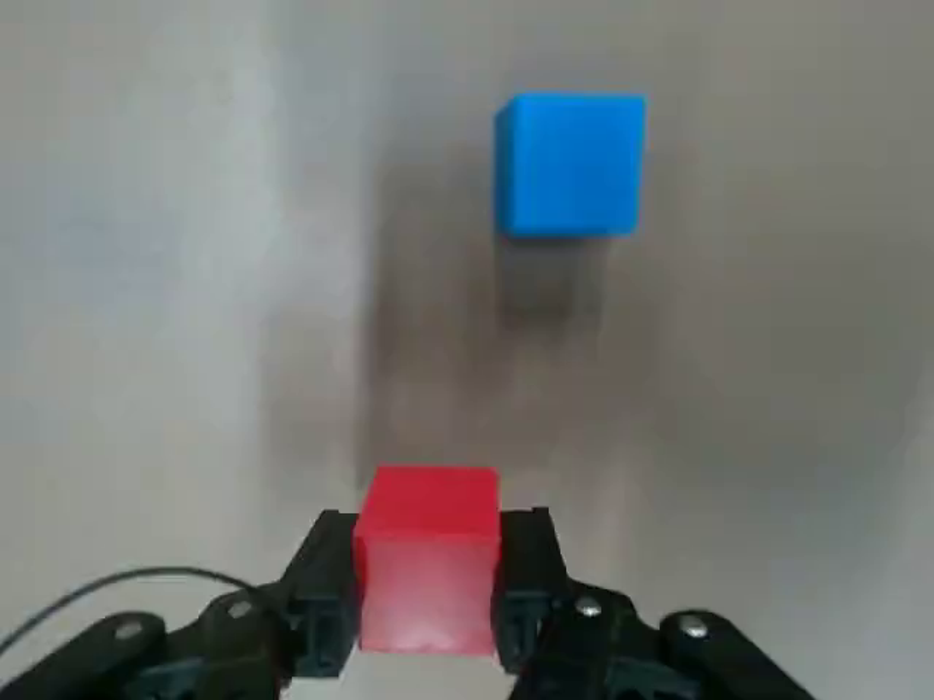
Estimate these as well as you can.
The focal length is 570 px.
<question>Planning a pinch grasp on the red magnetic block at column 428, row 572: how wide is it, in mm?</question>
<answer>~31 mm.</answer>
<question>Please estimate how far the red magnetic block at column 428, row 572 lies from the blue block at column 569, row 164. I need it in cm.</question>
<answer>~10.9 cm.</answer>
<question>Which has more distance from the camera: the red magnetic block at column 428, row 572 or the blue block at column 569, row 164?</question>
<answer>The blue block.</answer>
